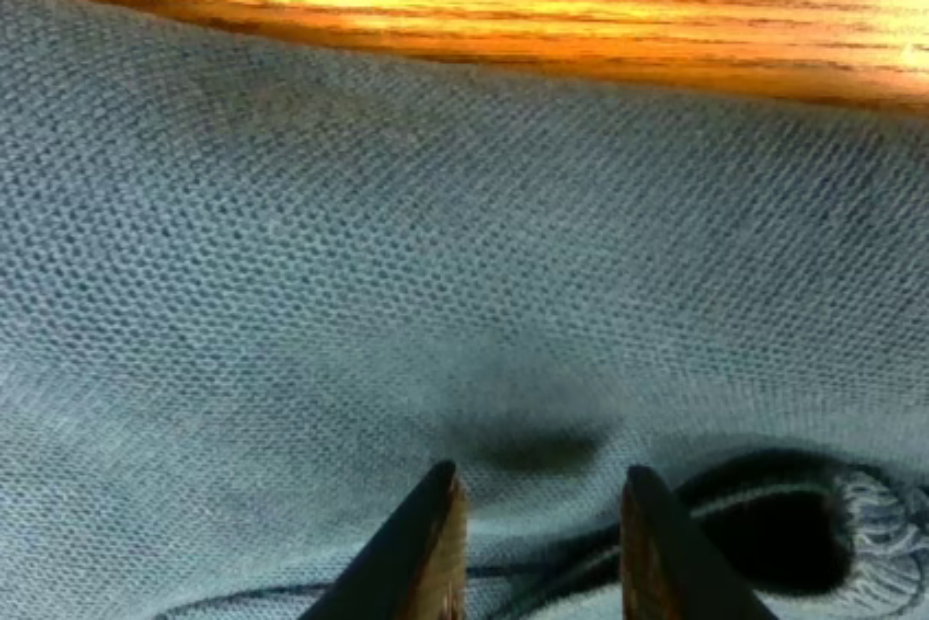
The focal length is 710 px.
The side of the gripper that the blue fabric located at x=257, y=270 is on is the left.
